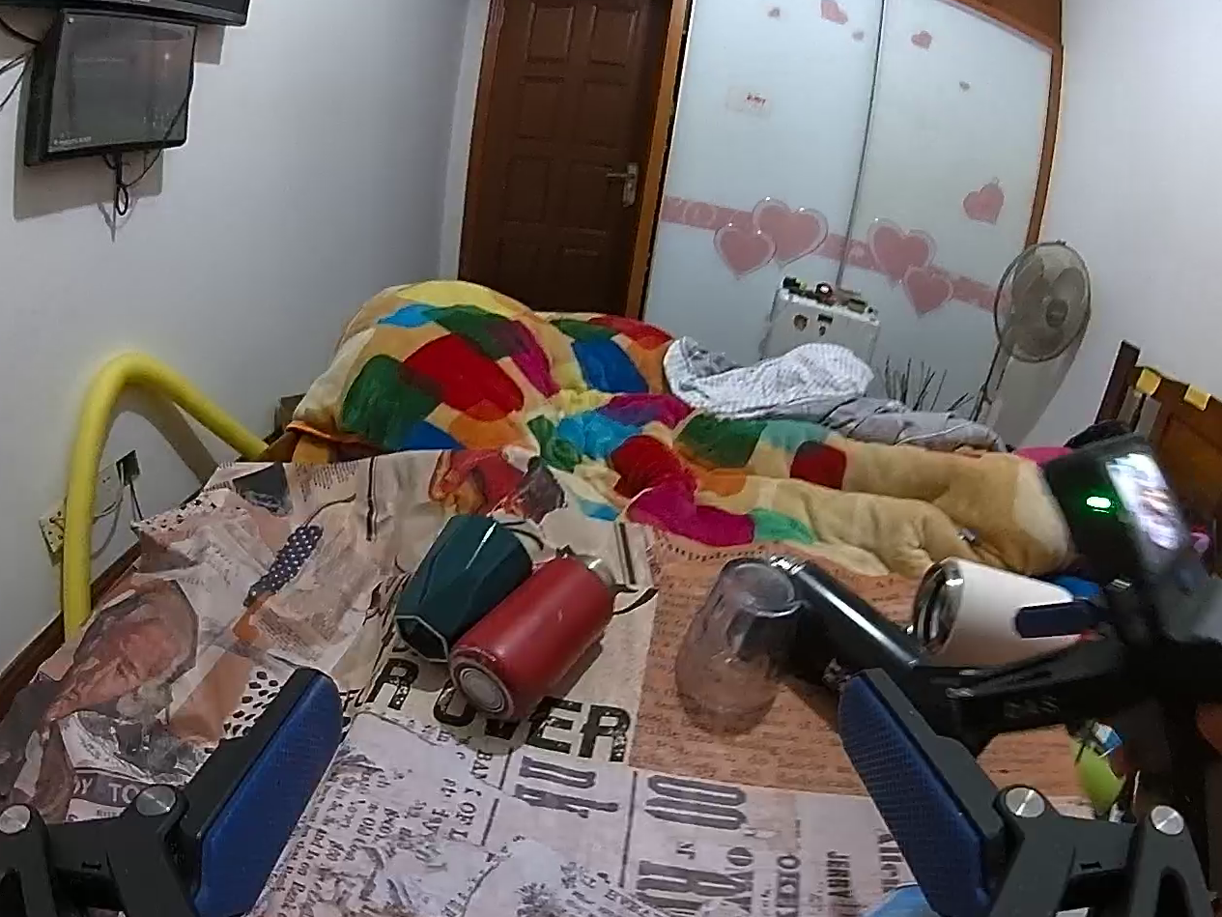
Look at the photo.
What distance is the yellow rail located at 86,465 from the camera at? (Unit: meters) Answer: around 0.852 m
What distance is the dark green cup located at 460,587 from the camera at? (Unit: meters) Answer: around 0.364 m
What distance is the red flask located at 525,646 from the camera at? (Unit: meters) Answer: around 0.334 m
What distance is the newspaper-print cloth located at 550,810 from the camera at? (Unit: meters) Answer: around 0.295 m
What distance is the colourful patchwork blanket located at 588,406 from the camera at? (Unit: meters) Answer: around 0.977 m
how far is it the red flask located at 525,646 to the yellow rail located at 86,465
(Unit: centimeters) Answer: around 109.3 cm
